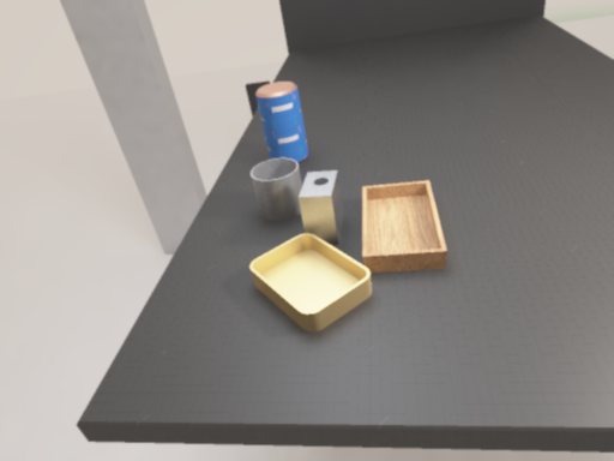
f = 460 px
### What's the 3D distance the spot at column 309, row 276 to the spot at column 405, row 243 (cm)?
11.8 cm.

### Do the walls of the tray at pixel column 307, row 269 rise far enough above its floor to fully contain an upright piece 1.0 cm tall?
Yes.

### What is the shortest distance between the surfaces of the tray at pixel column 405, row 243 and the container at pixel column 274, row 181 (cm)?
8.2 cm.

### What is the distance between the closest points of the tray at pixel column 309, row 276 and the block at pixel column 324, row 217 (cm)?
0.9 cm.

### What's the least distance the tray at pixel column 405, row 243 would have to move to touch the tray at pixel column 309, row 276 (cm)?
1.1 cm.

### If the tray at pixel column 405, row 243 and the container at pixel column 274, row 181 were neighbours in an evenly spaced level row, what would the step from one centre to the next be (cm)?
17.6 cm.

